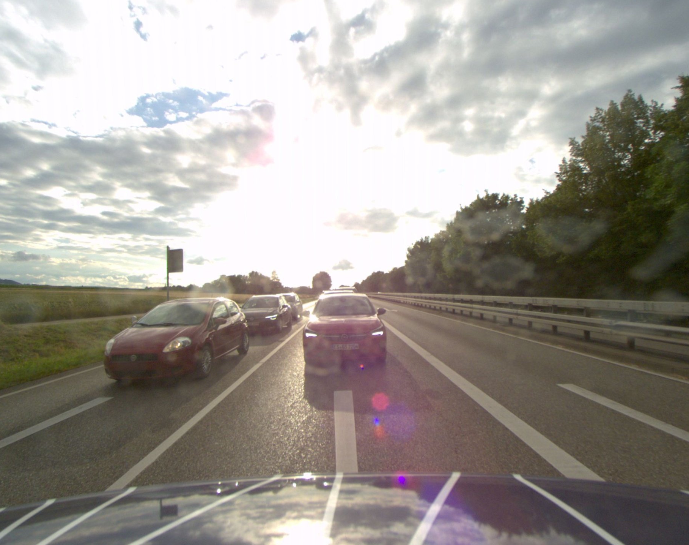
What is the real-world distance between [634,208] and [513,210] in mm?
21246

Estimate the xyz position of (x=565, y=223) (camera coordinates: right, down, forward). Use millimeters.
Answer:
(16103, -3477, 25820)

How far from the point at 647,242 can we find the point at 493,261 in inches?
850

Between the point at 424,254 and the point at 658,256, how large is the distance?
54775 mm

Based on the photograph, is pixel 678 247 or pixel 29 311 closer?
pixel 29 311

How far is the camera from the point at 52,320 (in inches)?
650

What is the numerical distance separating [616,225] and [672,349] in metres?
18.4

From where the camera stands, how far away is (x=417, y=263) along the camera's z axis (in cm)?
7586

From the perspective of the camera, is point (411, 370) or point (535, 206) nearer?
point (411, 370)

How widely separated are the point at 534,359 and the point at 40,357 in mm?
13816

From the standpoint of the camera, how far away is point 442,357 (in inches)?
326

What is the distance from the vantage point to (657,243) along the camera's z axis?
65.6 feet

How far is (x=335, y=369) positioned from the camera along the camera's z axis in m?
6.30

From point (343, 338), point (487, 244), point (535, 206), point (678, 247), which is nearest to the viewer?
point (343, 338)

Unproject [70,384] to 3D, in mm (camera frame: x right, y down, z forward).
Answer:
(-5337, 2189, 6483)

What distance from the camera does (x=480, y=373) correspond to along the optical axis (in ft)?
22.0

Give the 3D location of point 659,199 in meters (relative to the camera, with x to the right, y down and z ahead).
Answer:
(14.95, -3.42, 16.95)

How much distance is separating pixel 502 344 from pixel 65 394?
10.5 meters

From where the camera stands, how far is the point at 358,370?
6997mm

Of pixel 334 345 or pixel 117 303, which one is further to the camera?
pixel 117 303

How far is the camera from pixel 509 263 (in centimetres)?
3780

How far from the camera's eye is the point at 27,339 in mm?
11020

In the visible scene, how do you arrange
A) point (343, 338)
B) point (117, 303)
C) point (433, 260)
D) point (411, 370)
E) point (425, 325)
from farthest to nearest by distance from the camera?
point (433, 260), point (117, 303), point (425, 325), point (411, 370), point (343, 338)
